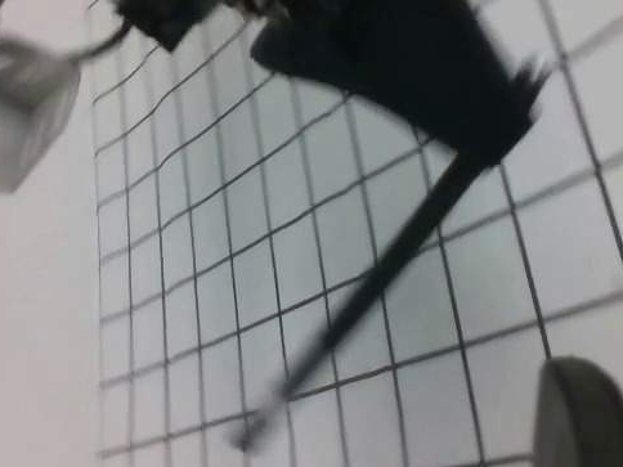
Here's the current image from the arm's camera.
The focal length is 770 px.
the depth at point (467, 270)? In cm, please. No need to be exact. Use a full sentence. In this image, the depth of point (467, 270) is roughly 43 centimetres.
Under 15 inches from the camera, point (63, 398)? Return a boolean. False
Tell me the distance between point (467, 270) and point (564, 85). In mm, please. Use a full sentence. Measured point to point, point (467, 270) and point (564, 85) are 111 millimetres apart.
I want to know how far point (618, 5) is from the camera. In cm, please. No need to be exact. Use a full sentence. From where the picture was taken, point (618, 5) is about 40 centimetres away.
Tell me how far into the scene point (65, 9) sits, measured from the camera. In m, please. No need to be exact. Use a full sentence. Point (65, 9) is at a depth of 0.79 metres.
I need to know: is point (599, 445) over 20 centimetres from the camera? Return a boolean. False
